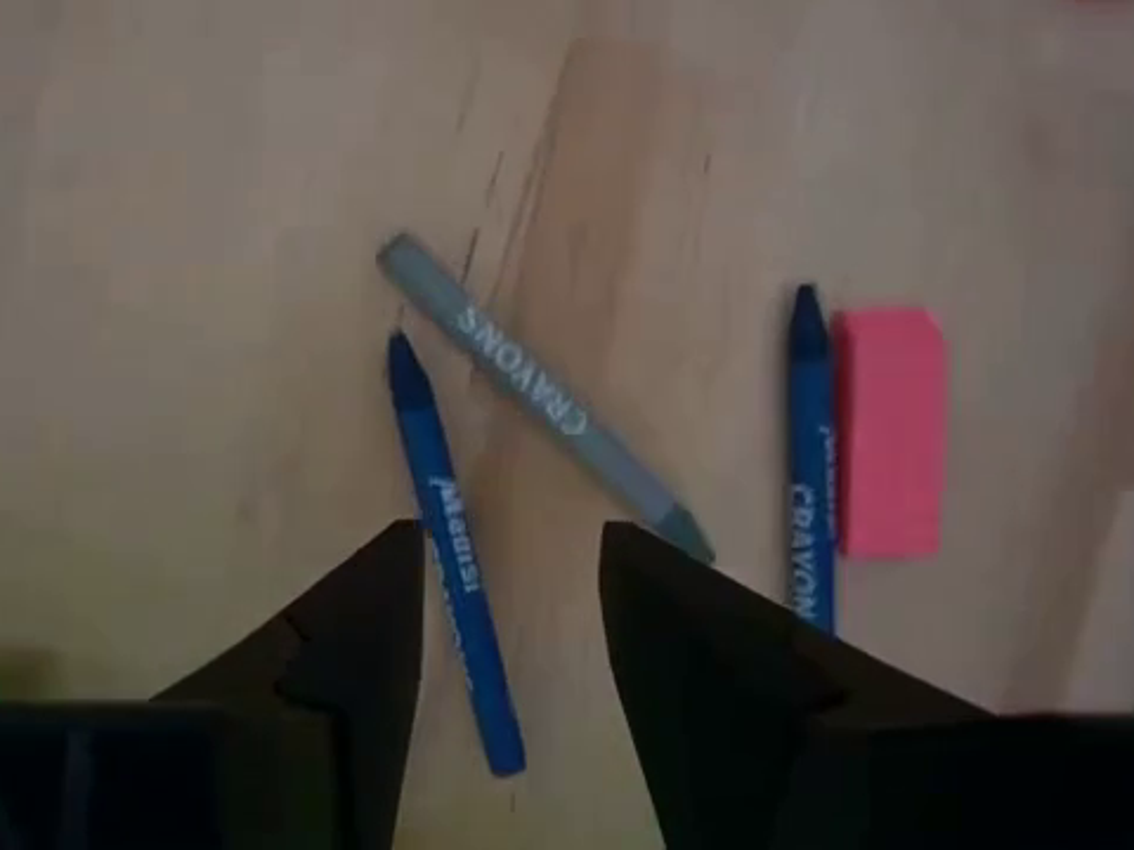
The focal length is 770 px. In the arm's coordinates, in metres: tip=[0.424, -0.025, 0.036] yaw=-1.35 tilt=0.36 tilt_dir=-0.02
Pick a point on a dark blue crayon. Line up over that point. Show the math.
Dark blue crayon: at (457, 563)
Spot straight below the gripper: (489, 529)
Gap right in the picture ~ -0.007 m
Gap up in the picture ~ -0.006 m
Picture right, in the arm's axes = (cos(yaw), sin(yaw)) = (cos(-1.35), sin(-1.35)) = (0.219, -0.976)
Picture up, in the arm's axes = (-sin(yaw), cos(yaw)) = (0.976, 0.219)
Move = gap right * picture right + gap up * picture up = -0.007 * (0.219, -0.976) + (-0.006) * (0.976, 0.219) = (-0.007, 0.006) m
New position = tip + move = (0.424, -0.025) + (-0.007, 0.006) = (0.417, -0.019) m
Length of the move = sqrt((-0.007)**2 + 0.006**2) = 0.009 m
Lined up to begin with (within 0.02 m)? 0.009 < 0.02, so yes
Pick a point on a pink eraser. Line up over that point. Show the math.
Pink eraser: at (889, 426)
Spot straight below the gripper: (489, 529)
Gap right in the picture ~ 0.080 m
Gap up in the picture ~ 0.020 m
Picture right, in the arm's axes = (cos(yaw), sin(yaw)) = (cos(-1.35), sin(-1.35)) = (0.219, -0.976)
Picture up, in the arm's axes = (-sin(yaw), cos(yaw)) = (0.976, 0.219)
Move = gap right * picture right + gap up * picture up = 0.080 * (0.219, -0.976) + 0.020 * (0.976, 0.219) = (0.037, -0.074) m
New position = tip + move = (0.424, -0.025) + (0.037, -0.074) = (0.461, -0.099) m
Length of the move = sqrt(0.037**2 + (-0.074)**2) = 0.083 m
Lined up to begin with (within 0.02 m)? 0.083 >= 0.02, so no
